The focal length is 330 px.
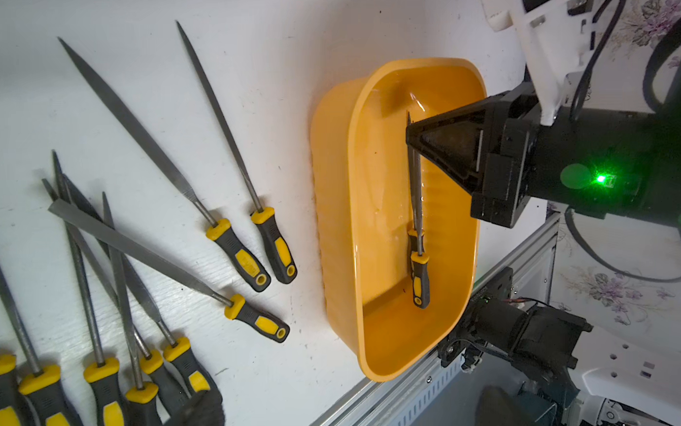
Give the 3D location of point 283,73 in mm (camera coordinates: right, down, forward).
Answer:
(-40, -93, 236)

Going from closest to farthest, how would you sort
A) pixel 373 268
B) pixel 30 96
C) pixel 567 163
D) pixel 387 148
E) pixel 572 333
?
1. pixel 30 96
2. pixel 567 163
3. pixel 387 148
4. pixel 373 268
5. pixel 572 333

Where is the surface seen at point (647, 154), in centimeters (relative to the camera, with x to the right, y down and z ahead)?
(16.4, -2.9, 16.8)

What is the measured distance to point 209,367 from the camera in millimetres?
249

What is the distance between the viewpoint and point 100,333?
0.201 m

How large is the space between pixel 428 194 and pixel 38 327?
1.064 ft

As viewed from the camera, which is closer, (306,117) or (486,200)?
(486,200)

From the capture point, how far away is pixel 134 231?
0.200m

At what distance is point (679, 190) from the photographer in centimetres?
15.8

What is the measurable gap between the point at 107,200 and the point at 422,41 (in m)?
0.286

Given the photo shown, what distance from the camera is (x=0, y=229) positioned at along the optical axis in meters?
0.165

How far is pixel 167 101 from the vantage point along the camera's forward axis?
7.73 inches

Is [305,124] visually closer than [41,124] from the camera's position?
No

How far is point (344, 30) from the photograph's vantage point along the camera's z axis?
25.9cm

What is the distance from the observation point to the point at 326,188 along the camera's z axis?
248 mm

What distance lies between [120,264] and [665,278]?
2.663 ft

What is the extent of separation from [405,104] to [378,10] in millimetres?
79

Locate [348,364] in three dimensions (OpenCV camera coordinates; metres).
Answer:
(0.009, 0.153, 0.350)

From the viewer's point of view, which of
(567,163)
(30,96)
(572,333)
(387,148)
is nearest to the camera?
(30,96)

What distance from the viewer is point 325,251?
275 mm

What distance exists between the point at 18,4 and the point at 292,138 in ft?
0.491

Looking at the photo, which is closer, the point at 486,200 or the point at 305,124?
the point at 486,200

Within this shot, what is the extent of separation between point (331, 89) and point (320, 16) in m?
0.050
